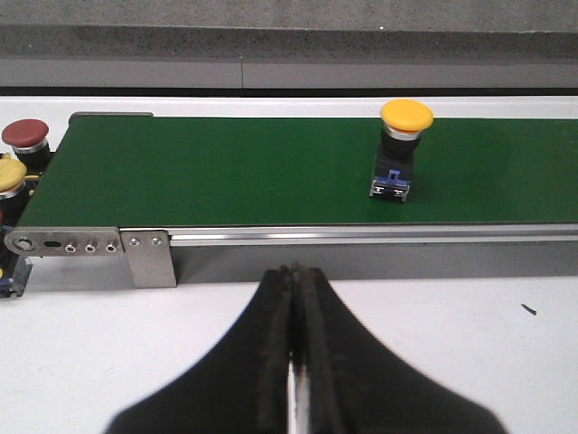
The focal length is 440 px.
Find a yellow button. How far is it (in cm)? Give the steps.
Pixel: (406, 115)
Opposite edges: (381, 115), (433, 115)
Size in the image = 433 - 381 = 52 px
True size ≈ 3.8 cm
Distance from the camera = focal length · true size / size in the image = 440 · 3.8 / 52 = 32.2 cm
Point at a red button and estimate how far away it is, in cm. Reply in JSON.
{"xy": [24, 133], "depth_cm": 39.9}
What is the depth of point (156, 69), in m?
0.576
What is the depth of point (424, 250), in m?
0.419
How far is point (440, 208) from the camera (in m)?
0.358
